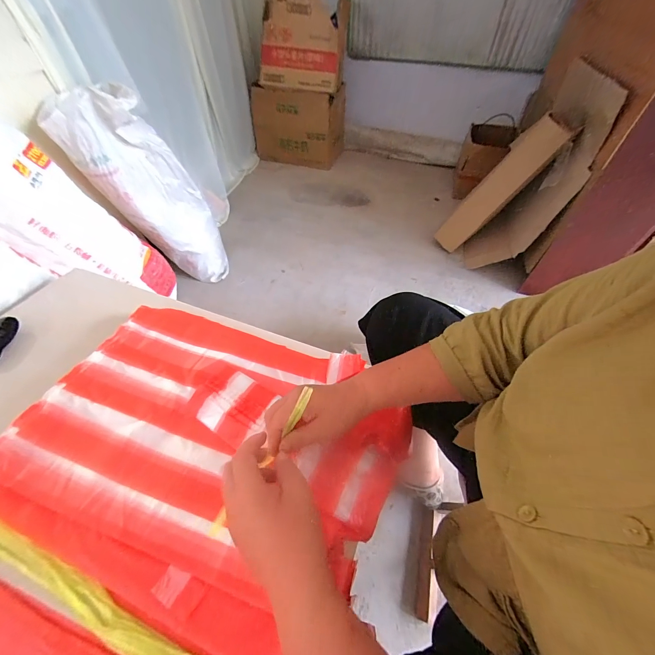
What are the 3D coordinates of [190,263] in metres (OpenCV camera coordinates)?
(-0.568, -0.264, 1.219)

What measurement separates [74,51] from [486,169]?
76.44 inches

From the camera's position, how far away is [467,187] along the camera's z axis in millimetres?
1851

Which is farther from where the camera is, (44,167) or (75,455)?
(44,167)

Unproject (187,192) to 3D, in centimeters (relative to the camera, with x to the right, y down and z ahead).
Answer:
(-52.8, -50.7, 110.9)

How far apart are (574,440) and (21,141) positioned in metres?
1.176

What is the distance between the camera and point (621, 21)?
2.852ft

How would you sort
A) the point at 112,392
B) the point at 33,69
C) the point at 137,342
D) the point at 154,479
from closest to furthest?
1. the point at 154,479
2. the point at 112,392
3. the point at 137,342
4. the point at 33,69

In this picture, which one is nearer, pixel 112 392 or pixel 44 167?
pixel 112 392

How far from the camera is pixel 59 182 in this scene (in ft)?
2.541

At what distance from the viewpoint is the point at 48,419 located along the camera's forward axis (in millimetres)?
417

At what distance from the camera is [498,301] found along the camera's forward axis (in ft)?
4.063

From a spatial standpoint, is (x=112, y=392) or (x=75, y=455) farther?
(x=112, y=392)

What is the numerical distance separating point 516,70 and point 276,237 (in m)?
1.748

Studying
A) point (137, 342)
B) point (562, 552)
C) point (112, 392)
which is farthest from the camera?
point (137, 342)

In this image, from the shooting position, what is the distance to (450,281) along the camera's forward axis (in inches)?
52.14

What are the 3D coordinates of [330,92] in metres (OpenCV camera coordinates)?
(0.015, -1.396, 1.751)

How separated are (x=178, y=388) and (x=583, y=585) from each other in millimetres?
492

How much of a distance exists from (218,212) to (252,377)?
4.572 feet

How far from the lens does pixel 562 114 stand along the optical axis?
110.4 cm

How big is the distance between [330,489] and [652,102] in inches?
47.80

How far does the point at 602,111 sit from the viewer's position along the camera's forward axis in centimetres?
98.6

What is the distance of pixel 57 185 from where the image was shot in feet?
2.529
